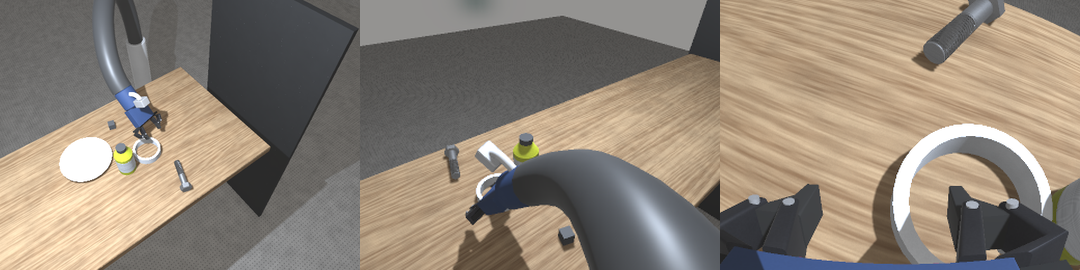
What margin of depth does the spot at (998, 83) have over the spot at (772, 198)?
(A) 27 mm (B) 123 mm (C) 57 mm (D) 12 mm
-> C
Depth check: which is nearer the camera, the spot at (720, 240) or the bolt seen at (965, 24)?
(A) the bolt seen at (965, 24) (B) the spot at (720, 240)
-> B
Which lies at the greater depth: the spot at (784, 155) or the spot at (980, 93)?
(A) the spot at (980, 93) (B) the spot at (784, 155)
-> A
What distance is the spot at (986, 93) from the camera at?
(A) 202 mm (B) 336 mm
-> A
